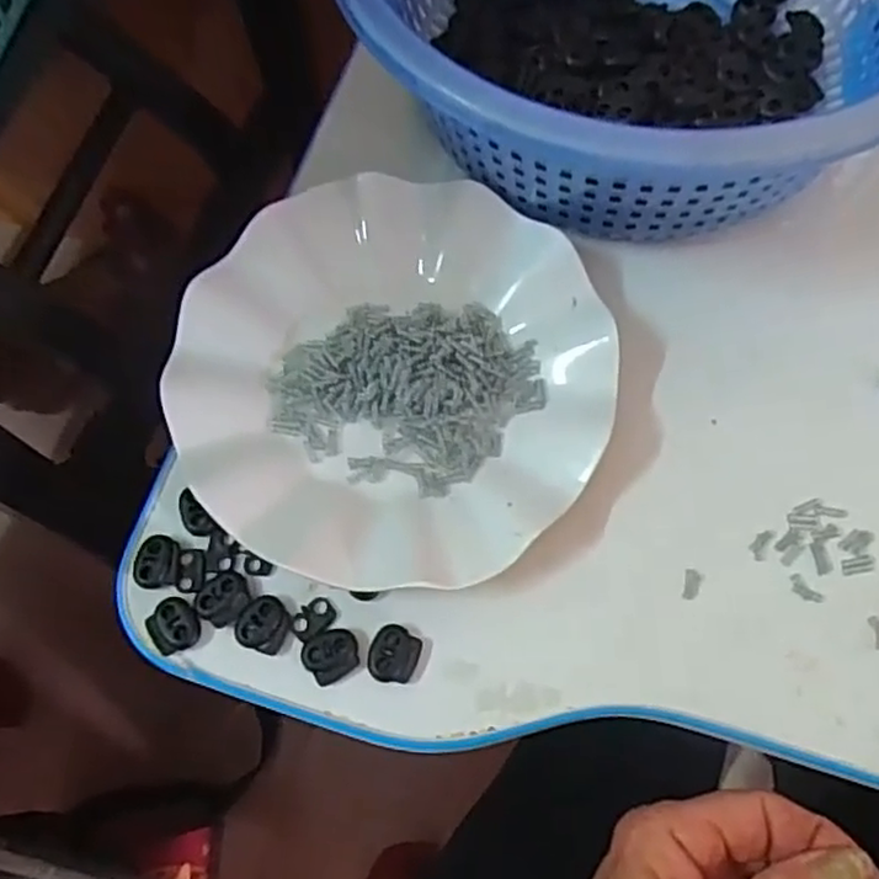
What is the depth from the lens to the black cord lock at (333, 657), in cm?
31.5
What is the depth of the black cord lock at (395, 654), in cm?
31.4
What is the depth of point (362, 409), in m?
0.336
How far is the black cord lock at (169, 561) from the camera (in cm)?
33.0
